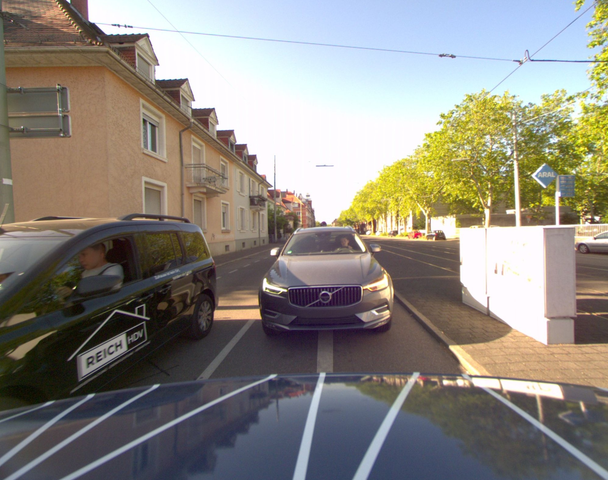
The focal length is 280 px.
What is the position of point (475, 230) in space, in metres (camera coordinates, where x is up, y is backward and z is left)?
(1.27, -34.63, -22.50)

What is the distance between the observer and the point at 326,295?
11.0 ft

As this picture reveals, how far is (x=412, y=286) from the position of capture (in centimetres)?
748

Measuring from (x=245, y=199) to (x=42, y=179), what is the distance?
16199 mm

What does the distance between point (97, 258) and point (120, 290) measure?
66 centimetres

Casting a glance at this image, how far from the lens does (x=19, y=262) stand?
7.89 ft

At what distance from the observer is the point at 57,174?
9.77 metres

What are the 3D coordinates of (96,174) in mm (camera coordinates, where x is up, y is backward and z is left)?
(2161, -9655, 6818)

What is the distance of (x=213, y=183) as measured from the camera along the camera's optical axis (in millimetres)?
16084

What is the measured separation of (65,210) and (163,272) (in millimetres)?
8840

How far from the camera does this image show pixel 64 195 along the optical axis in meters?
9.79

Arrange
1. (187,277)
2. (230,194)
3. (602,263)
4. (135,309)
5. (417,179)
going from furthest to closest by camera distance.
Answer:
1. (417,179)
2. (230,194)
3. (602,263)
4. (187,277)
5. (135,309)

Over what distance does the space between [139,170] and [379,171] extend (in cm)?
5479

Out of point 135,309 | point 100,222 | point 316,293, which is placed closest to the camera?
point 135,309

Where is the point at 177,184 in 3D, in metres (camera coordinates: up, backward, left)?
(2.74, -14.11, 6.17)

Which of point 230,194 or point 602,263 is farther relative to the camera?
point 230,194

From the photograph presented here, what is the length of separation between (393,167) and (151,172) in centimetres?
4437

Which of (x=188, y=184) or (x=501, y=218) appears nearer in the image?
(x=188, y=184)

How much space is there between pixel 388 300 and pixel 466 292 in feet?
6.99

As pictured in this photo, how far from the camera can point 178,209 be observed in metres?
14.1

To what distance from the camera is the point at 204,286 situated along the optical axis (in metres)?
4.33

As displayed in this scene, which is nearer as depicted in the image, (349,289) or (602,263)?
(349,289)

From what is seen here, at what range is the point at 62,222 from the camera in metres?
9.85
